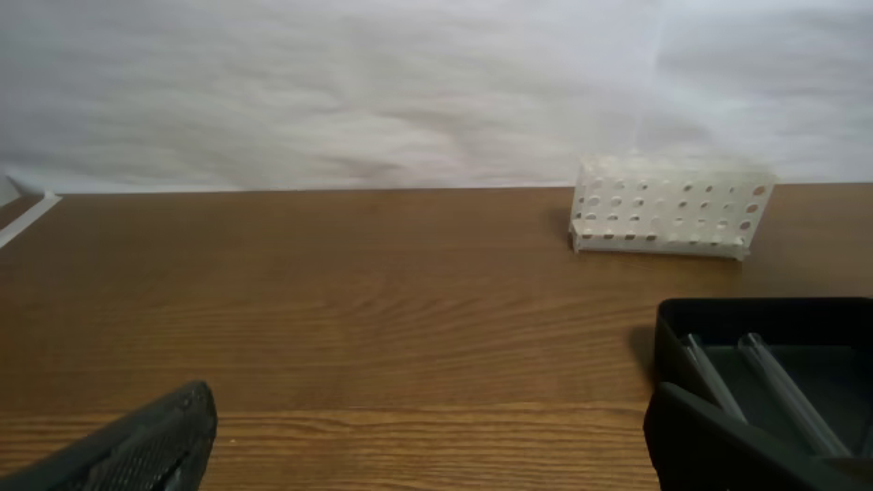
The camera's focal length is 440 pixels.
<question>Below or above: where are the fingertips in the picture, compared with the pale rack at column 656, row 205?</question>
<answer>The fingertips appear below the pale rack at column 656, row 205 in the picture.</answer>
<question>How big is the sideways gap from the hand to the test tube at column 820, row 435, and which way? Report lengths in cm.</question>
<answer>That's 24.5 cm right.</answer>
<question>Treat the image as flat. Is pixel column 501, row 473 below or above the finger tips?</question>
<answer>Pixel column 501, row 473 appears below the finger tips in the image.</answer>
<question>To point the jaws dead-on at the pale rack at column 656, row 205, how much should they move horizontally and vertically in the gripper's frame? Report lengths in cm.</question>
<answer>Shift 22.5 cm right and 8.7 cm down.</answer>
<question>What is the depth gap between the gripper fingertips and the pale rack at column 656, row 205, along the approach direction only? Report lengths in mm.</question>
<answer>It's 359 mm.</answer>
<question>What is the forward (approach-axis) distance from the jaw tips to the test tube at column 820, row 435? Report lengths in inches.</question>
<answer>That'd be 5.2 in.</answer>
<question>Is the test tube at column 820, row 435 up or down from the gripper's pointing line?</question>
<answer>You'd move down.</answer>
